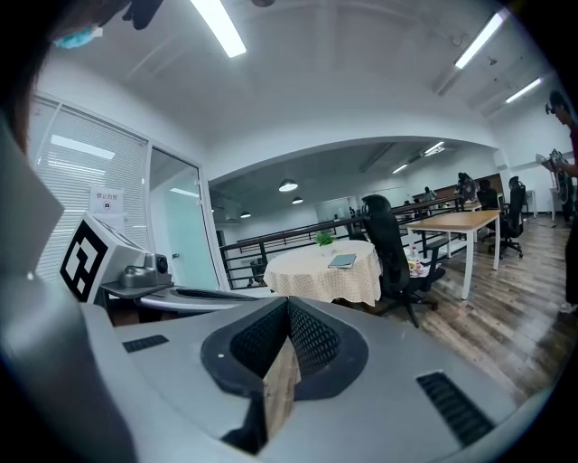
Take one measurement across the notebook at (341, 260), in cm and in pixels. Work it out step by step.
Actual span ≈ 14.8 cm
Edges: (331, 260), (354, 260)
Apparent span = 354 − 331 = 23 px
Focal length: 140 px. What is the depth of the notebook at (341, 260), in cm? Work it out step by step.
Depth = focal length × actual span / apparent span = 140 × 14.8 / 23 = 90.1 cm
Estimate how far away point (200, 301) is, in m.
0.09
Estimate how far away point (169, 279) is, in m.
0.12
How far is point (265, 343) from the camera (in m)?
0.07
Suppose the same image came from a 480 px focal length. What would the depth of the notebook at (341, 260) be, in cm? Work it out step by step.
Depth = focal length × actual span / apparent span = 480 × 14.8 / 23 = 308.9 cm
